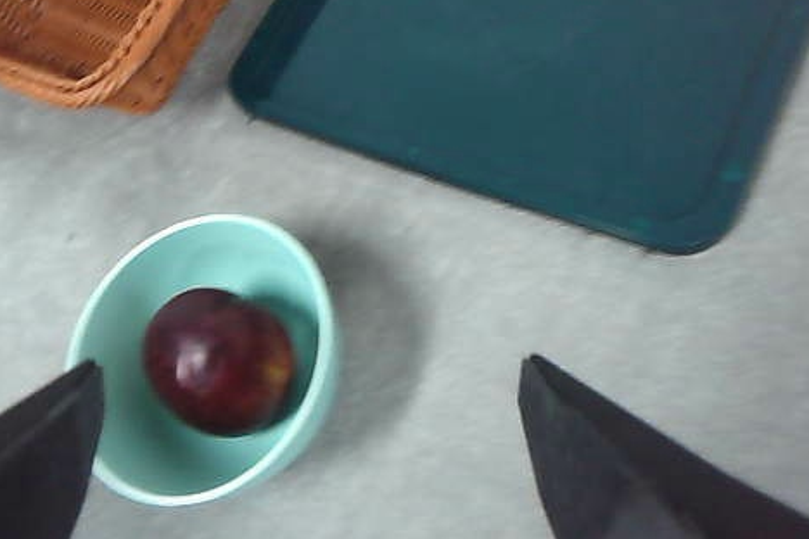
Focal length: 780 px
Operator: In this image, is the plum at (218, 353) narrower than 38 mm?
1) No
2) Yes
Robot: 1
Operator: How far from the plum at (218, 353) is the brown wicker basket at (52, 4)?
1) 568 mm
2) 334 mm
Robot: 2
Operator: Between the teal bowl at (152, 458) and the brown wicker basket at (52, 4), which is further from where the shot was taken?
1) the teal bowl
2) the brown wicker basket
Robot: 2
